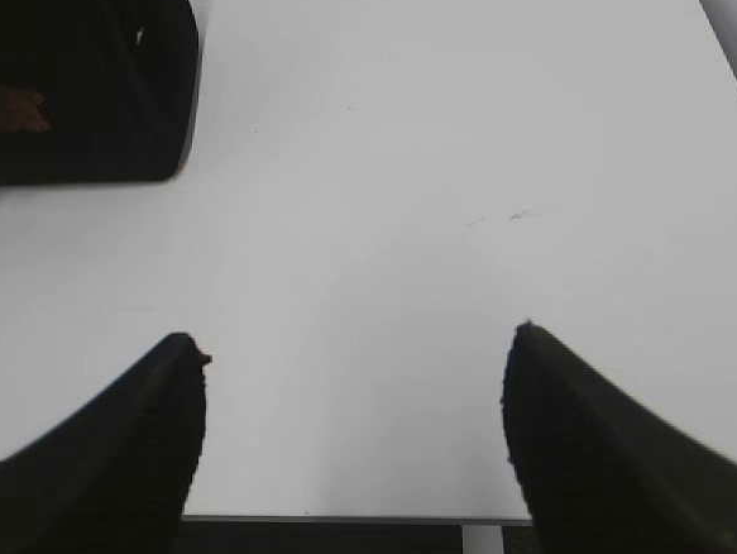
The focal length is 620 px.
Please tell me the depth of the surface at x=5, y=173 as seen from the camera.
15.9 in
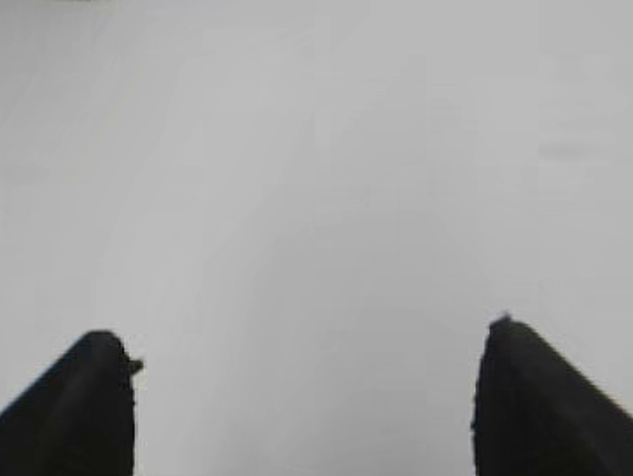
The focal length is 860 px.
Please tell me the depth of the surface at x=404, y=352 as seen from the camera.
13.6 in
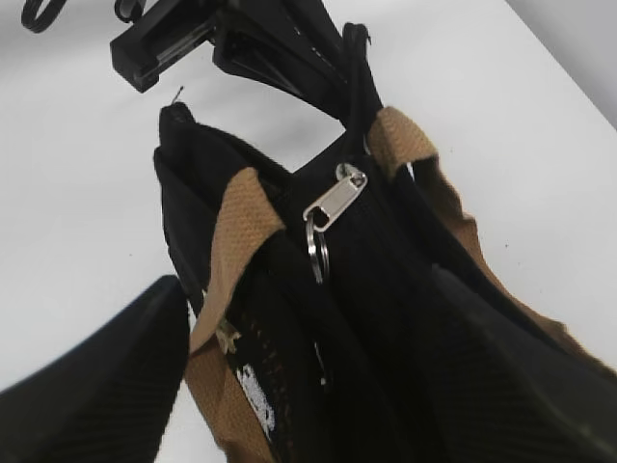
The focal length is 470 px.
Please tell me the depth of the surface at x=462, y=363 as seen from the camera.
3.7 in
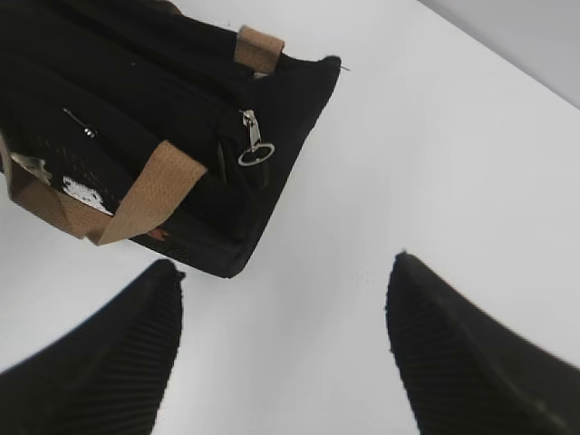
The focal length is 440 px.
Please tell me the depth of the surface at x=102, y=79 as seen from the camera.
8.5 in
